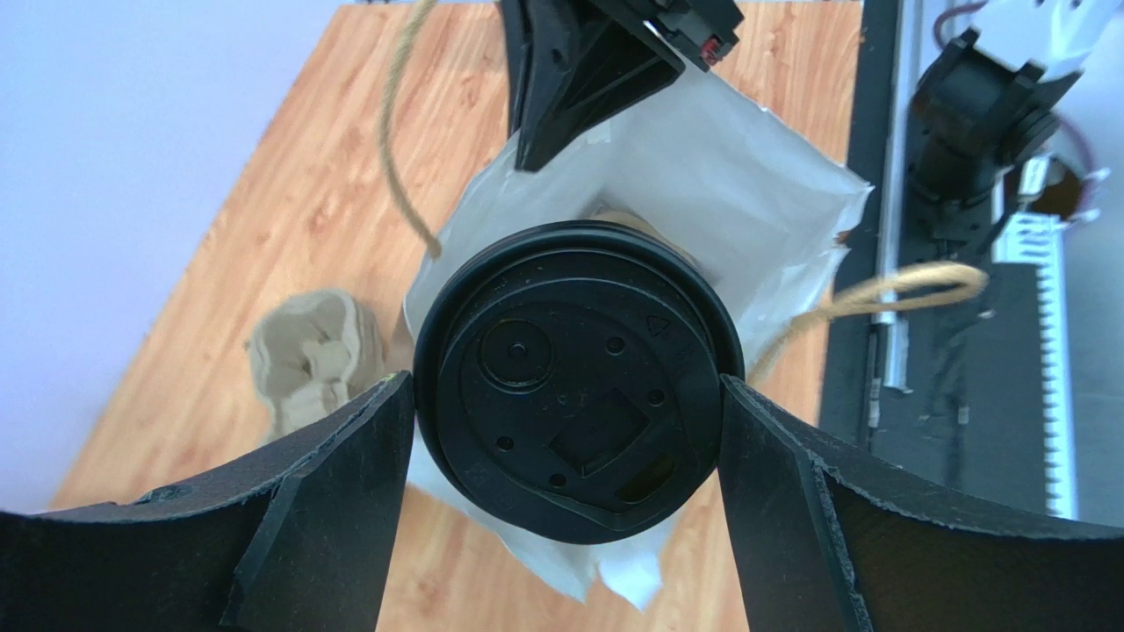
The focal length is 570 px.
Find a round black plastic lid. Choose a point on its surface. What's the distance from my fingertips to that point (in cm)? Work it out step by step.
Where the fingertips would meet: pixel (567, 394), depth: about 14.9 cm
Round black plastic lid: pixel (580, 345), depth: about 13.6 cm
Ahead = object depth - fingertip depth = 13.6 - 14.9 = -1.3 cm
Right of the fingertips: about 0.3 cm
Down from the fingertips: about -1.3 cm
Straight-line distance = sqrt(ahead^2 + right^2 + down^2) = sqrt((-1.3)^2 + 0.3^2 + (-1.3)^2) = 1.9 cm
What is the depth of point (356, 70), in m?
0.76
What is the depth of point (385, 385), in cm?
13.4
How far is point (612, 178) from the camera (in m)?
0.32
